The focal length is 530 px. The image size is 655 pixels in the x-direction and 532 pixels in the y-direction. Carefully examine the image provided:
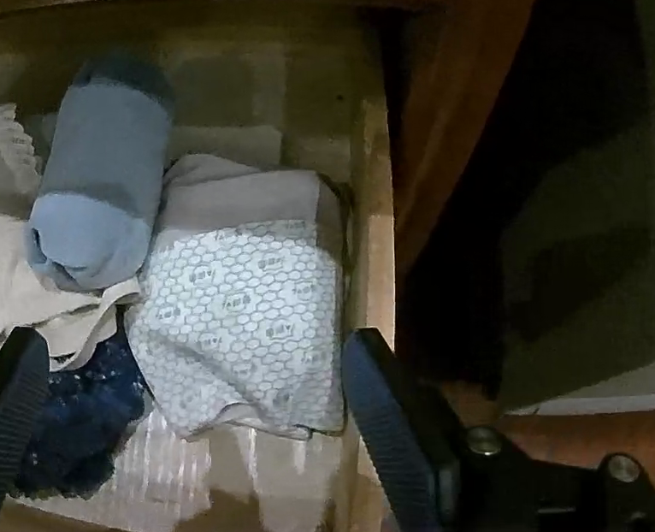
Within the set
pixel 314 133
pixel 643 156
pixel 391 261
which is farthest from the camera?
pixel 314 133

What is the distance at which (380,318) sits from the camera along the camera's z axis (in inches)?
7.09

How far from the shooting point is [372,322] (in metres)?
0.18

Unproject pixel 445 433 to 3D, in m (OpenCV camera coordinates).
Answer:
(0.020, 0.028, 0.083)

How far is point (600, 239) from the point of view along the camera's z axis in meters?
0.26

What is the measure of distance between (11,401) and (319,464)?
0.17m

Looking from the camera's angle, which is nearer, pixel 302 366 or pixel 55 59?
pixel 302 366

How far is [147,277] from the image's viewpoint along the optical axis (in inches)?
8.16

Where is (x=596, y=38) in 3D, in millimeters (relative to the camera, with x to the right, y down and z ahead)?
(162, -118, 254)

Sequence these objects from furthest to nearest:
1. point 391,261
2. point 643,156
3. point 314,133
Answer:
point 314,133, point 643,156, point 391,261

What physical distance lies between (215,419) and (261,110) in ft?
0.56

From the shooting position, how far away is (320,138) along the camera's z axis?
0.28 m

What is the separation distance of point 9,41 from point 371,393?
32.8 cm

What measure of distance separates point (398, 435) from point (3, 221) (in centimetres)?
19.9

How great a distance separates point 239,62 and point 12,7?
0.18m

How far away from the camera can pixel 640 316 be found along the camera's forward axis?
0.22 m

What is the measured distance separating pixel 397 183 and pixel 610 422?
1.347ft

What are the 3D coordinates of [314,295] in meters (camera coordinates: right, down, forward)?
(-0.005, 0.012, 0.214)

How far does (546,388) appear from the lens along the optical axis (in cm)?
31.9

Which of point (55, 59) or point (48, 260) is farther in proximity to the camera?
point (55, 59)

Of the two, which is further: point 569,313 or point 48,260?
point 569,313

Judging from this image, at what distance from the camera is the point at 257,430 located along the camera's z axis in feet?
0.75

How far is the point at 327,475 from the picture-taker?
224 mm
